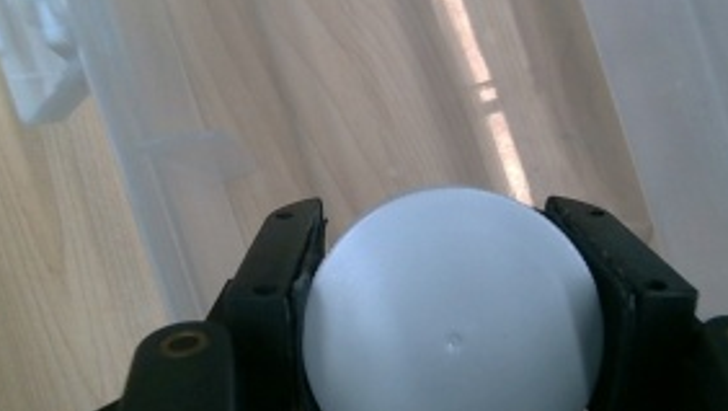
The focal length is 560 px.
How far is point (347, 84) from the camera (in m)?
0.235
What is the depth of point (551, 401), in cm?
7.6
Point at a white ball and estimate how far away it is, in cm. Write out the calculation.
Location: (453, 334)
Opposite edges: (305, 337), (600, 337)
Size in the image = 600 − 305 = 295 px
True size ≈ 4.1 cm
Distance from the camera = focal length × true size / size in the image = 560 × 4.1 / 295 = 7.8 cm
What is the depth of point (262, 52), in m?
0.231
